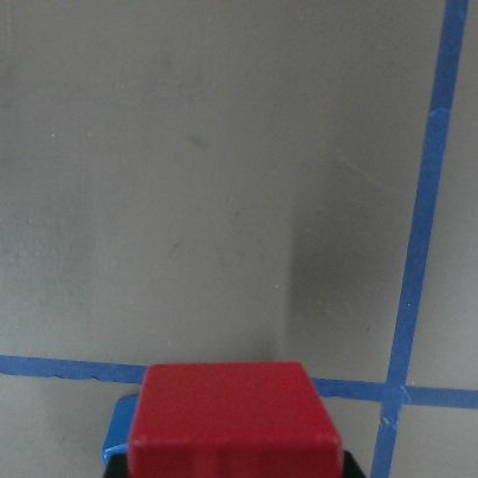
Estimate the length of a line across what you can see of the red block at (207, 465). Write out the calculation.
Actual size ≈ 5.0 cm
Edge pixels: (129, 465), (341, 465)
Apparent size = 341 - 129 = 212 px
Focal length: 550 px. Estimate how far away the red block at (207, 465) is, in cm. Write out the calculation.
Distance = focal length · actual size / apparent size = 550 · 5.0 / 212 = 13.0 cm
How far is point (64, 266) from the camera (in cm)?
26.0
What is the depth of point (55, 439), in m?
0.279
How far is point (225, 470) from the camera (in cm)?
13.0
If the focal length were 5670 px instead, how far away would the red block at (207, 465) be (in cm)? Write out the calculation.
Distance = focal length · actual size / apparent size = 5670 · 5.0 / 212 = 133.7 cm
